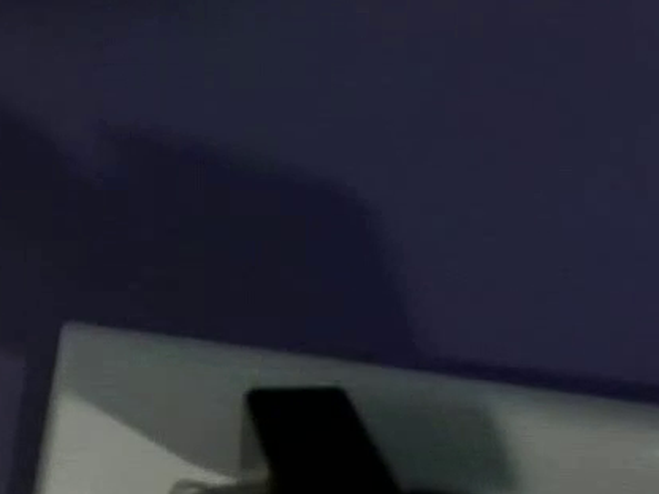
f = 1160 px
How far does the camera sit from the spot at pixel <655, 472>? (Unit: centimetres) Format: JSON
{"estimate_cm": 16.6}

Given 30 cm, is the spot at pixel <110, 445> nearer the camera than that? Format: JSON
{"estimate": true}

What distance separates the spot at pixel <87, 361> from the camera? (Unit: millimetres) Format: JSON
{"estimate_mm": 193}

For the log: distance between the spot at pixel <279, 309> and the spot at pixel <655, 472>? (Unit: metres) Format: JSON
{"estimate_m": 0.059}

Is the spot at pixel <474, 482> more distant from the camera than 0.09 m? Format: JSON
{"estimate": true}

